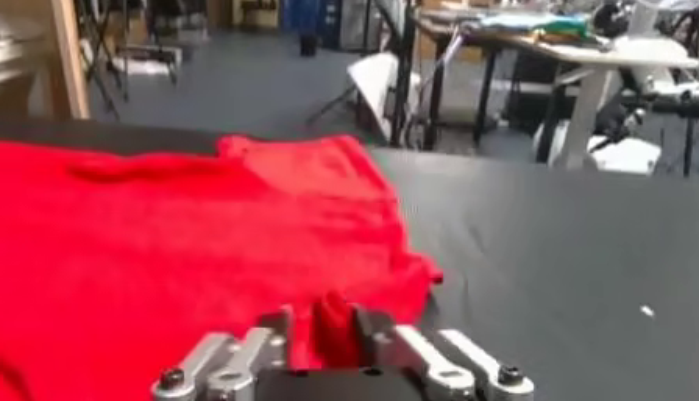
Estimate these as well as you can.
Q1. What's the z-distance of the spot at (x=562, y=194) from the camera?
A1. 480 millimeters

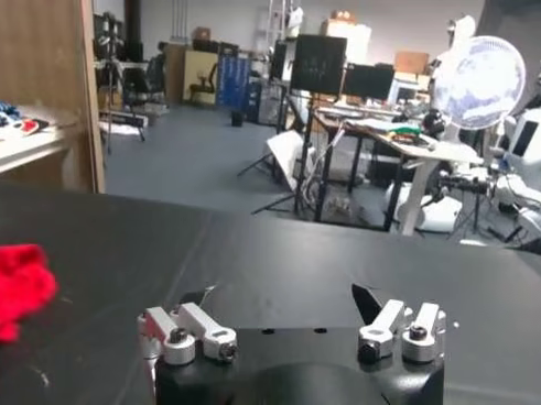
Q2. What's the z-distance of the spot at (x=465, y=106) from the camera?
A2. 1456 millimeters

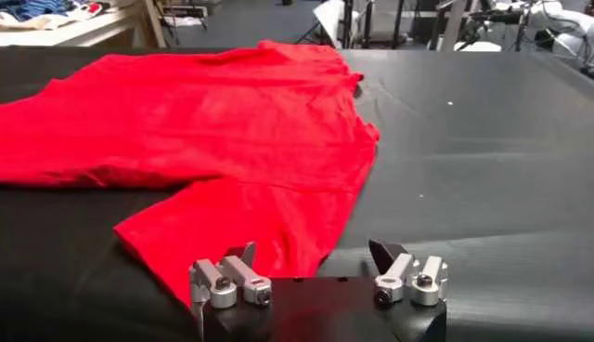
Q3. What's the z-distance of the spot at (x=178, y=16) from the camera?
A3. 4230 millimeters

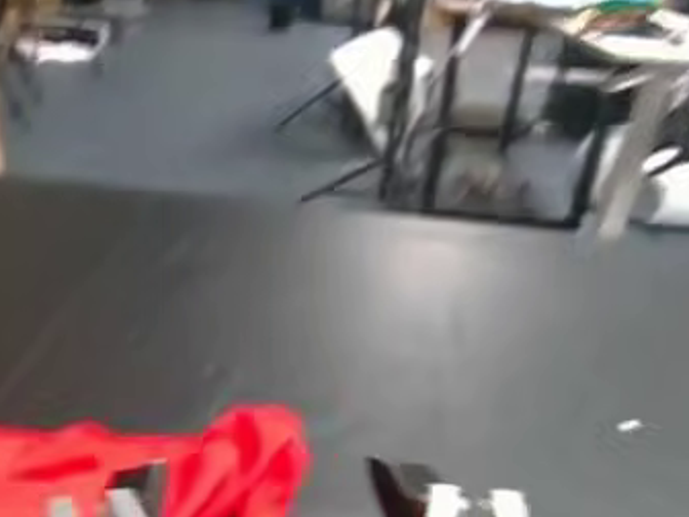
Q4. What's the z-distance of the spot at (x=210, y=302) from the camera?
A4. 466 millimeters

